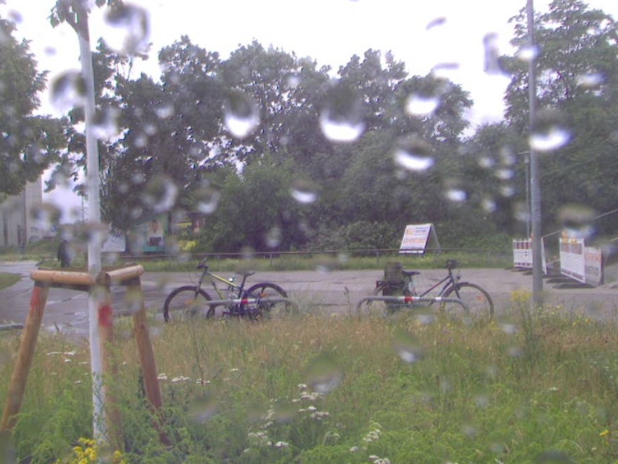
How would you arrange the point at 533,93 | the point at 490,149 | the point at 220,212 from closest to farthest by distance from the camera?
the point at 533,93 → the point at 220,212 → the point at 490,149

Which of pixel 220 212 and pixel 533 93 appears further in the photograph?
pixel 220 212

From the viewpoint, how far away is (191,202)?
4445 centimetres

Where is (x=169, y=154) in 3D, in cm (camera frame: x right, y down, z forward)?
(-993, -531, 4818)

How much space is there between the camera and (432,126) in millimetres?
48987

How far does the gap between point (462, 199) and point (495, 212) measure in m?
5.48

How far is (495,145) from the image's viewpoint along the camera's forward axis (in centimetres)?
4403

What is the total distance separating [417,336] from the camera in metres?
7.31

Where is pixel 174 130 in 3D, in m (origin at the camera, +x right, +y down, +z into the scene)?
(-9.83, -7.10, 49.42)

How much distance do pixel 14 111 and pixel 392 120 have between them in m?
27.0

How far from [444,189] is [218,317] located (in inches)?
1269

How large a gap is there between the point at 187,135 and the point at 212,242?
16524 millimetres

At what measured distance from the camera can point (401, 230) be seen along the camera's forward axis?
1707 inches

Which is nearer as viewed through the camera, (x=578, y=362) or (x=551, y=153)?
(x=578, y=362)

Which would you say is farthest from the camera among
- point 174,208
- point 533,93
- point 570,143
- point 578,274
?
point 174,208

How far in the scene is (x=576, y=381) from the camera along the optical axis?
571 cm

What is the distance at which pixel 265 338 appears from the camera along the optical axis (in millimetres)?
7599

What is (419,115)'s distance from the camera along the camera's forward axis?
44.5 m

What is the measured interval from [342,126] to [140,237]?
17291 mm

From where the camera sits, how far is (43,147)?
28027 mm

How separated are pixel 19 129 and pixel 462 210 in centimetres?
2436

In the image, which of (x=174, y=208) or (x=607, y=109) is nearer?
(x=607, y=109)

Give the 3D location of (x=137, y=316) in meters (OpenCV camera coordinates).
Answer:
(-0.91, 0.43, 3.53)
